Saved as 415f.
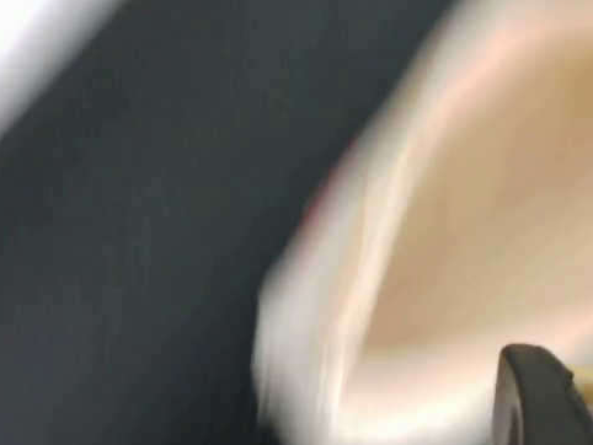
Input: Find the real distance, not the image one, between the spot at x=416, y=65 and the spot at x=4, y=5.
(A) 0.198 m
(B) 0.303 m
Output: A
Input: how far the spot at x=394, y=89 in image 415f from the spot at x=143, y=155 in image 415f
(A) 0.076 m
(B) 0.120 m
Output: B
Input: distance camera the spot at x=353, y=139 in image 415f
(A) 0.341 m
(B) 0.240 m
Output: A
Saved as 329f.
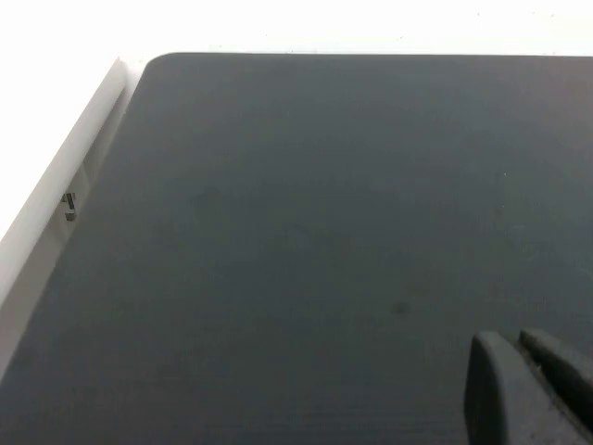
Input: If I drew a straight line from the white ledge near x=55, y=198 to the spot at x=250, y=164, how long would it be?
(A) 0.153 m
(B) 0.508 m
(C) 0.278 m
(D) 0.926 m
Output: A
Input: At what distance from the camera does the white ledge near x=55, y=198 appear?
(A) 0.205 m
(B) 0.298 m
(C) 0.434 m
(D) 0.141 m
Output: C
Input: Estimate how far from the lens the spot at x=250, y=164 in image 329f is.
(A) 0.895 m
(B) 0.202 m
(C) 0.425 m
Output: C
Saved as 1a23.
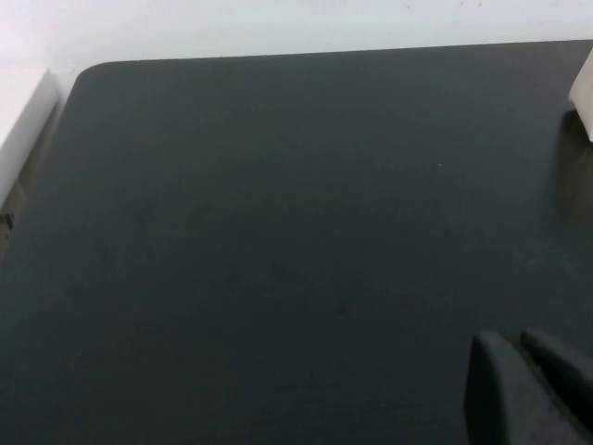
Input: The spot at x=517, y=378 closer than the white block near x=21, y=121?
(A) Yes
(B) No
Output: A
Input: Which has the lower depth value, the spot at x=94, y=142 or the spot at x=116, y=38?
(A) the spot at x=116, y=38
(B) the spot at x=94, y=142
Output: B
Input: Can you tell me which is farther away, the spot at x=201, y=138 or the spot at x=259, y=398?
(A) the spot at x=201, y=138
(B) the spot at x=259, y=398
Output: A
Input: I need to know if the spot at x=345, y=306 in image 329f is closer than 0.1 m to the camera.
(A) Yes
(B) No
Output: B
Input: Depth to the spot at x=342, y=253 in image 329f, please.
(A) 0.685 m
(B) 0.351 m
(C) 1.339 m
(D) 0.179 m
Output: B
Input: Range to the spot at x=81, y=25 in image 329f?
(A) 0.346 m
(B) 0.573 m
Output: B
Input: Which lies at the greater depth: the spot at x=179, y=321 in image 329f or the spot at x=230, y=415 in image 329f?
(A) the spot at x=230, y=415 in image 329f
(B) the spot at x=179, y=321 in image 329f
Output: B
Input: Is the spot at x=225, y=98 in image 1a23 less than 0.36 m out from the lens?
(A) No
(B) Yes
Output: A
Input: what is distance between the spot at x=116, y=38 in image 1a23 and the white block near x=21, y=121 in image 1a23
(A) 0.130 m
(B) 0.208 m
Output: A
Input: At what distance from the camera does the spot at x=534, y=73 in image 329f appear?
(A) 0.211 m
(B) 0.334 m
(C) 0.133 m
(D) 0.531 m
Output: D
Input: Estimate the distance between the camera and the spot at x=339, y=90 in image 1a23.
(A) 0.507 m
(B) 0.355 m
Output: A
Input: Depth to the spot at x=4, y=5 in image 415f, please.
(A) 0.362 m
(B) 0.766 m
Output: A
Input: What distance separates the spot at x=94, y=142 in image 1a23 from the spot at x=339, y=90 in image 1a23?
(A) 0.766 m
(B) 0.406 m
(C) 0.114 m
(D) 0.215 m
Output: D
